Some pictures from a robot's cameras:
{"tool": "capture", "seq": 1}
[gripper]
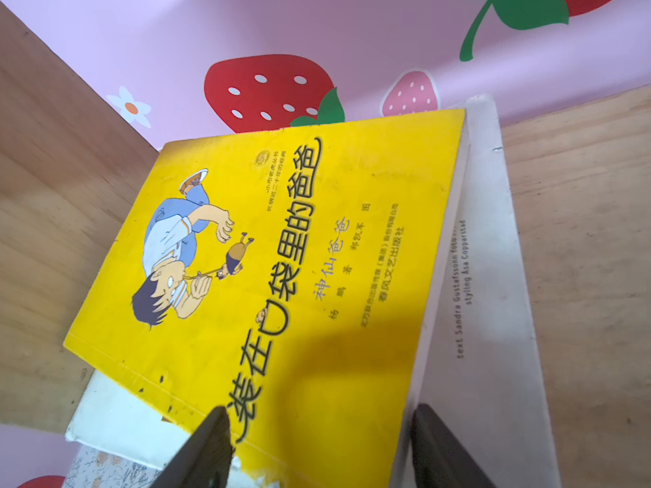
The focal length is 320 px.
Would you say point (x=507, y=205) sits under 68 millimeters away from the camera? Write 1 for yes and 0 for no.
0
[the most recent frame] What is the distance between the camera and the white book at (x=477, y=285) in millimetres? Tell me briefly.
Looks like 124 millimeters.
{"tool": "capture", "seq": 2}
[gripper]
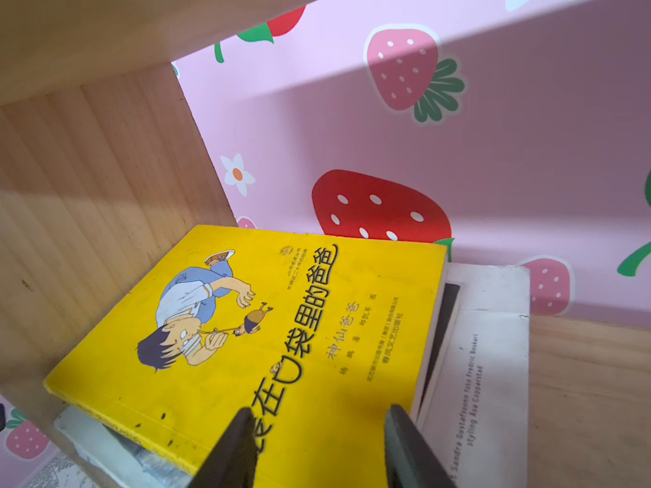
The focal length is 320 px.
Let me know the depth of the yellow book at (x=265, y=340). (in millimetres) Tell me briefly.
169 millimeters from the camera.
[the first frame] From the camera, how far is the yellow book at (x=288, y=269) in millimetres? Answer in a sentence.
The depth is 131 millimeters.
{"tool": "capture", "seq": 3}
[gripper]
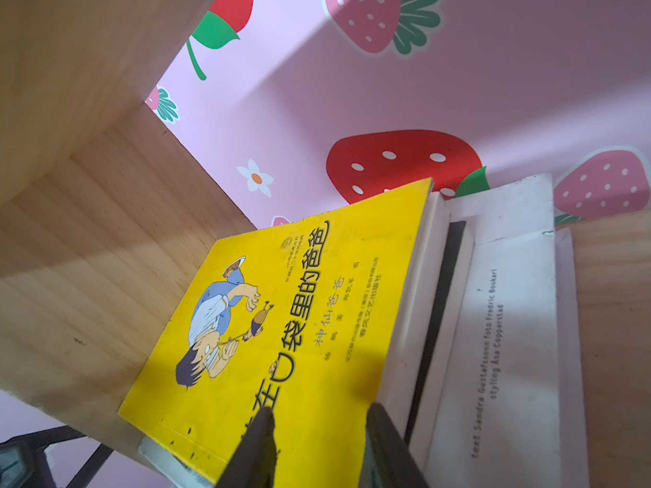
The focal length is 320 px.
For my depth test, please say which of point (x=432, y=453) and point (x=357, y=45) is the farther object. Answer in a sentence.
That would be point (x=357, y=45).
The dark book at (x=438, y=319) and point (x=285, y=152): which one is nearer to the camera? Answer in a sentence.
The dark book at (x=438, y=319) is nearer.
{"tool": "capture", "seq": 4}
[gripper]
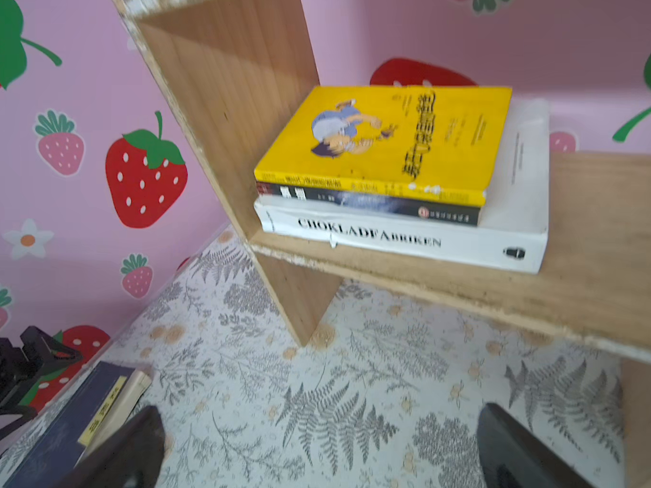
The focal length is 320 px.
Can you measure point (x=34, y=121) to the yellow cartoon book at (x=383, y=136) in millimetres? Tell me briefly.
Best guess: 557 millimeters.
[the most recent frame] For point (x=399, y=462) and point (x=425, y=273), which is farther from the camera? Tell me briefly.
point (x=399, y=462)
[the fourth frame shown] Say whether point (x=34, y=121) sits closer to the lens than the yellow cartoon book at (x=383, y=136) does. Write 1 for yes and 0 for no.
0
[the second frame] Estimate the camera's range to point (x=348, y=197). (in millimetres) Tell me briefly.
About 396 millimeters.
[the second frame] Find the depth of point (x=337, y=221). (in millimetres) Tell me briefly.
Roughly 424 millimeters from the viewpoint.
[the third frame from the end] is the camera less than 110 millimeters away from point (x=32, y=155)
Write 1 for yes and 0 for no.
0
